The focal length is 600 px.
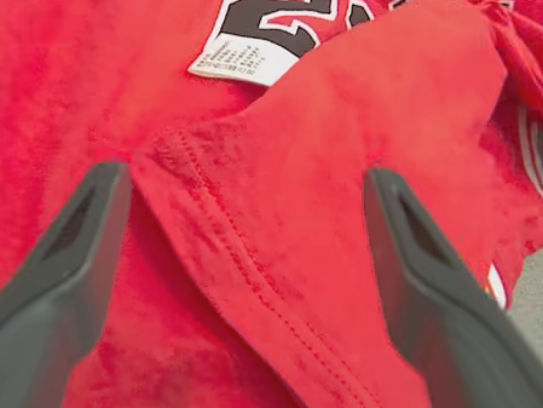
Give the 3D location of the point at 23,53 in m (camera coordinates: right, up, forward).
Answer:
(-0.077, 0.047, 0.177)

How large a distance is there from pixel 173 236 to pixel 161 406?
45 mm

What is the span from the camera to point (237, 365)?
175 mm

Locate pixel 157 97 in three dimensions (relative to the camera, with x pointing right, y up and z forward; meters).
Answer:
(-0.037, 0.035, 0.192)

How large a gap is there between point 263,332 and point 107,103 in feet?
0.28

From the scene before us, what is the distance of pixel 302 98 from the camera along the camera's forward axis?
199mm

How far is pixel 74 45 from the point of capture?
0.19 m

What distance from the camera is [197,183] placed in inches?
6.90

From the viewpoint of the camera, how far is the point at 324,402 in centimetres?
17.2

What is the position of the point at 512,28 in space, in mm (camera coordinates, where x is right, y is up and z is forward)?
(112, 82, 280)

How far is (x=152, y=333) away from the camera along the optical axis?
165mm

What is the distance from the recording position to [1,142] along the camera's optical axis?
0.17 m

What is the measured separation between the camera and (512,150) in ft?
0.96

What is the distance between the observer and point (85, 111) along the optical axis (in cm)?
18.1
